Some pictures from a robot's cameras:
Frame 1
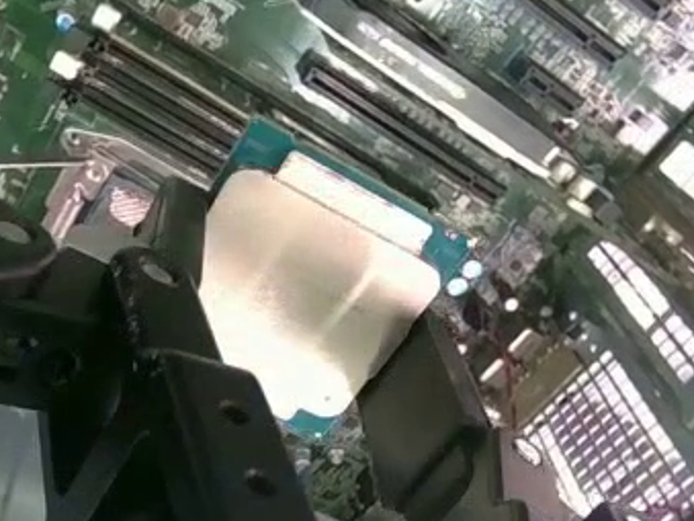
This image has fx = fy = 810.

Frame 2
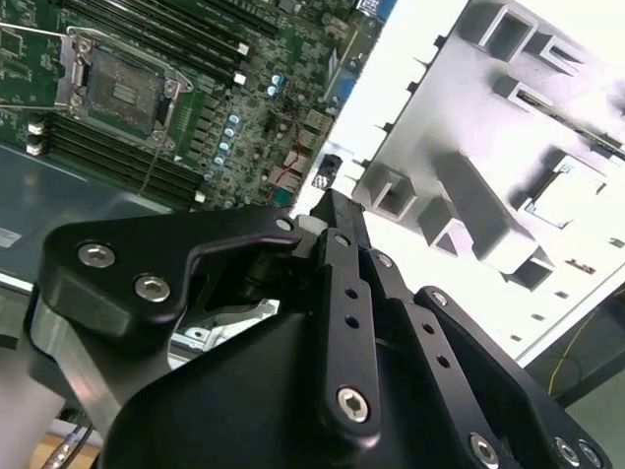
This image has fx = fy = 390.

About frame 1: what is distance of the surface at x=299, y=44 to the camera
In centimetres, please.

28.9 cm

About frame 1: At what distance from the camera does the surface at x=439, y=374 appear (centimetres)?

13.7 cm

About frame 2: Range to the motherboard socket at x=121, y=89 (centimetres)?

32.0 cm

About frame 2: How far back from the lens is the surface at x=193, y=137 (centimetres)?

34.1 cm

